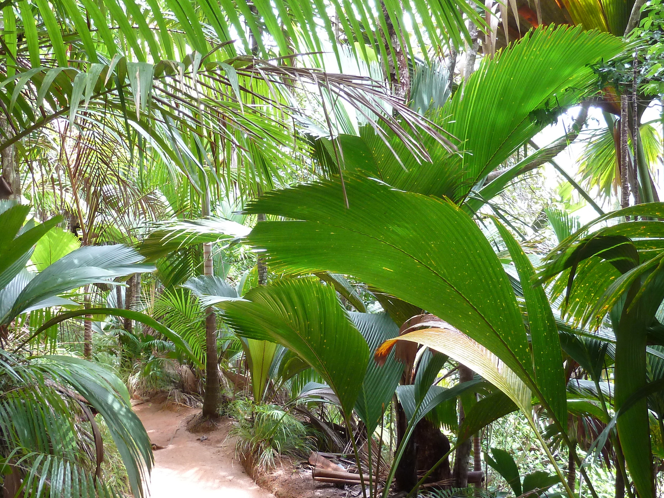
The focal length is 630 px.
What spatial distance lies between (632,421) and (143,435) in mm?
1301

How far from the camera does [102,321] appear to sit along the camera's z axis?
5884 millimetres

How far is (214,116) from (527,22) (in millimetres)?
3421

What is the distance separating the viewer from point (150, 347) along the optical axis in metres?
7.37

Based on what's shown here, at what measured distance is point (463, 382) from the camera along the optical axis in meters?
2.78

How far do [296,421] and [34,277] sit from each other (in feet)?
10.0

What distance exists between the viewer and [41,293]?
2225mm

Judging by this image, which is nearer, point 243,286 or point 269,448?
point 269,448

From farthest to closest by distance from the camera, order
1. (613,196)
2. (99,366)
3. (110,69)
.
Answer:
(613,196) → (99,366) → (110,69)

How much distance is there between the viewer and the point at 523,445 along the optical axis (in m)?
5.26

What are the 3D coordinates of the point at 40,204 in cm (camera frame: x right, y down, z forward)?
(-164, -25, 346)

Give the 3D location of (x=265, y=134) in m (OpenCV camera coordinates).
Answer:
(-0.17, -0.29, 1.60)

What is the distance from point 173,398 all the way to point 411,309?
4660mm

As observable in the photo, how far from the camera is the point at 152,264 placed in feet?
9.32

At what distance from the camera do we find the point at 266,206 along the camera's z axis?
159 cm

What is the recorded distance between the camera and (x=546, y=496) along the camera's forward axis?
3.39m

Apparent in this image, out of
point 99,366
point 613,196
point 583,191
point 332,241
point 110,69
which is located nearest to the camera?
point 110,69

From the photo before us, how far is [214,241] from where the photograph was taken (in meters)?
3.02

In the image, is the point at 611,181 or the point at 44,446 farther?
the point at 611,181

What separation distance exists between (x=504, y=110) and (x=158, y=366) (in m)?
5.47

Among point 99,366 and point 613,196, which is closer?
point 99,366

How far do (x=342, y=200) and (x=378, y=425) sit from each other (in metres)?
2.19

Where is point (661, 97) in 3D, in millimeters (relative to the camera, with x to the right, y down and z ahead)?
(1387, -633, 2842)
